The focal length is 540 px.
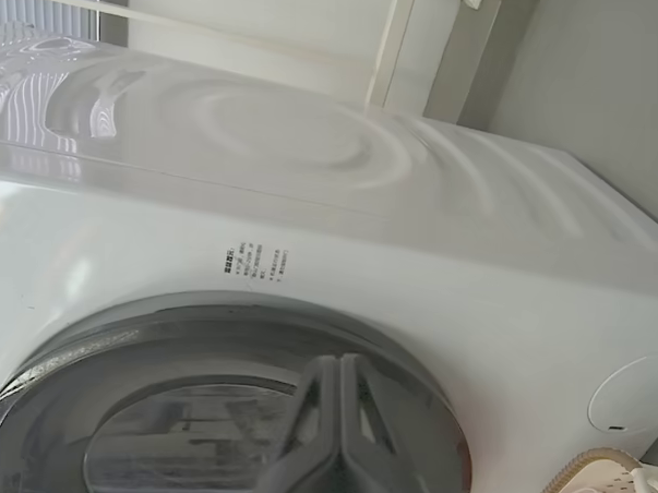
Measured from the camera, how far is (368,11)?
129.2 centimetres

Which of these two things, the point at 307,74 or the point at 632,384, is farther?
the point at 307,74

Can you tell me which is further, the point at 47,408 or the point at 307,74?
the point at 307,74

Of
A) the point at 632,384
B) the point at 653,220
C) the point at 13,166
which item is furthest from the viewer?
the point at 653,220

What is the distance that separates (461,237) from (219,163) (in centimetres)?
21.8

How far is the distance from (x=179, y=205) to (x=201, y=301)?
0.076 m

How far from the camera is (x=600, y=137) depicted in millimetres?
826

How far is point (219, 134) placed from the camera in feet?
1.823

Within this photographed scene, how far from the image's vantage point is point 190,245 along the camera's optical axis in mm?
415

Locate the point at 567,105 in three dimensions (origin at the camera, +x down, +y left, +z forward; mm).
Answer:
(-231, -394, 936)

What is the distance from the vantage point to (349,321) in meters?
0.440

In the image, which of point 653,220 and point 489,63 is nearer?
point 653,220

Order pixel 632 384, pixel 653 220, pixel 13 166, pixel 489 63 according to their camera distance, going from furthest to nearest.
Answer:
pixel 489 63
pixel 653 220
pixel 632 384
pixel 13 166

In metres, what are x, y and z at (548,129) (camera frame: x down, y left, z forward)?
(-0.201, -0.379, 0.975)

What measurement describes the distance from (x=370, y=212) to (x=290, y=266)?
0.290 ft

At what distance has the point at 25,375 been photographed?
41.5 centimetres

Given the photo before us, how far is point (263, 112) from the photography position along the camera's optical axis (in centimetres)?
65.5

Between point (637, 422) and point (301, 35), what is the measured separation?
1.082m

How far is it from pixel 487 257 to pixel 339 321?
12.9 centimetres

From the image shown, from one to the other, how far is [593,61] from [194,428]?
0.811 m

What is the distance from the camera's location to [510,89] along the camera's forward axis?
3.849ft

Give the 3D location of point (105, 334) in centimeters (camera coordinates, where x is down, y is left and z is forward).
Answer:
(6.7, 17.2, 40.4)

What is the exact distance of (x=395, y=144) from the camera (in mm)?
675
